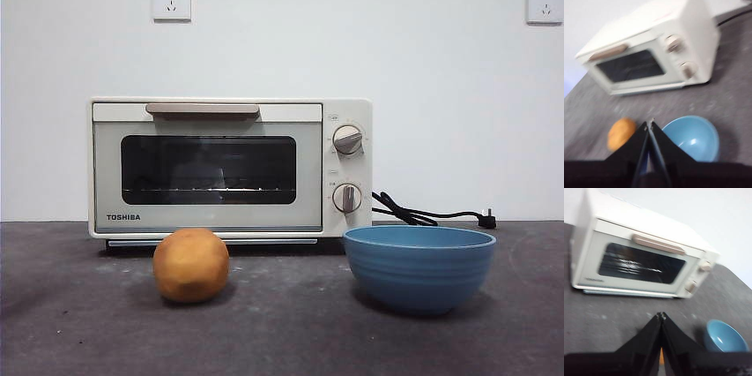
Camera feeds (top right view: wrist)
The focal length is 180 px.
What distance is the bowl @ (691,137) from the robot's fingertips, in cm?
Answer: 26.1 centimetres
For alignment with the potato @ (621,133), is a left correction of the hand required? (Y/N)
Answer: Y
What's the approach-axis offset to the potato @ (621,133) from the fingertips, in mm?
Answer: 254 millimetres
